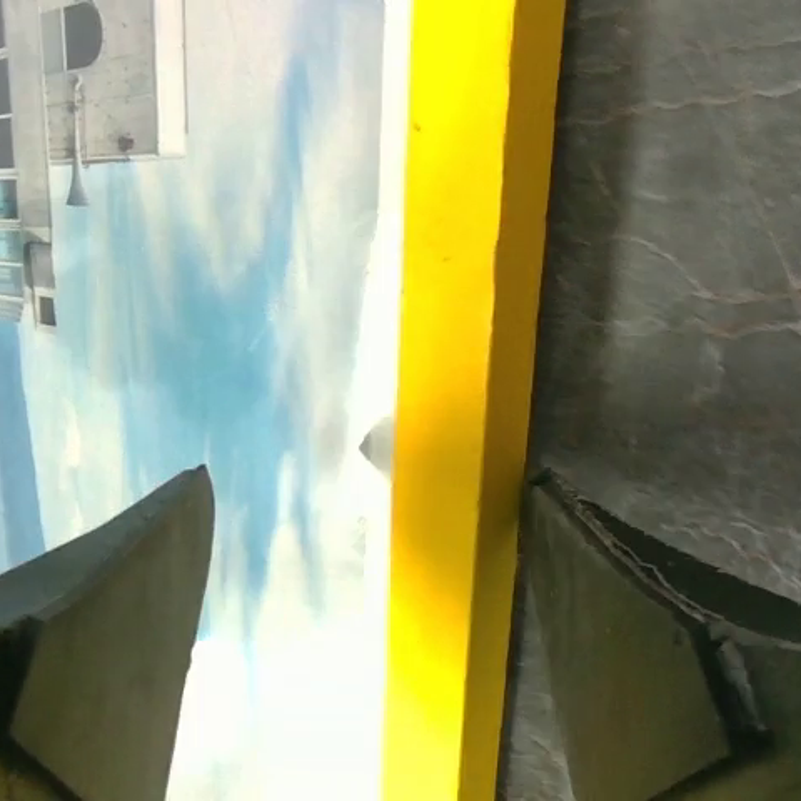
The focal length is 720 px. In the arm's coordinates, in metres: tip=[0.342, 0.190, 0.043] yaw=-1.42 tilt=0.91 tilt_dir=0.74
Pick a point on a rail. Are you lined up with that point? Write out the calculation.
Rail: pixel (463, 334)
Going straight down, the gripper lands at: (391, 474)
Gap right in the image ≈ 0.018 m
Gap up in the image ≈ 0.031 m
Image right, in the arm's axes = (cos(yaw), sin(yaw)) = (cos(-1.42), sin(-1.42)) = (0.150, -0.989)
Image up, in the arm's axes = (-sin(yaw), cos(yaw)) = (0.989, 0.150)
Move = gap right * image right + gap up * image up = 0.018 * (0.150, -0.989) + 0.031 * (0.989, 0.150) = (0.033, -0.013) m
New position = tip + move = (0.342, 0.190) + (0.033, -0.013) = (0.375, 0.177) m
Length of the move = sqrt(0.033^2 + (-0.013)^2) = 0.035 m
Lined up (within 0.02 m)? 0.035 >= 0.02, so no
